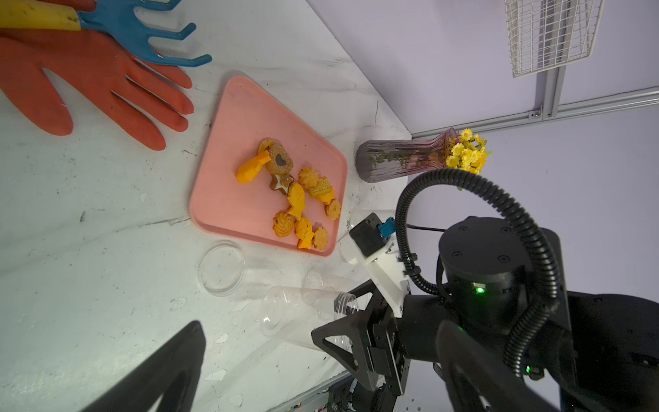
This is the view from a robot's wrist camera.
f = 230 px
**what's the forward distance to the cookies at (295, 200) from the fingertips along the gripper's axis
(in centimetres)**
~30.9 centimetres

**Project the fingertip-to-red rubber glove at (88, 79) vector onto the approach axis: how long is it? (in centimetres)**
~18.1 centimetres

**State the lateral offset of the red rubber glove at (88, 79) with respect to the gripper tips. (in centimetres)**
22.1 centimetres left

**How big a vertical shift, in the tool frame, aims the gripper at the red rubber glove at (88, 79)? (in centimetres)**
8.8 centimetres up

**Is the cookies at (295, 200) sitting left or right of the fingertips?**
left

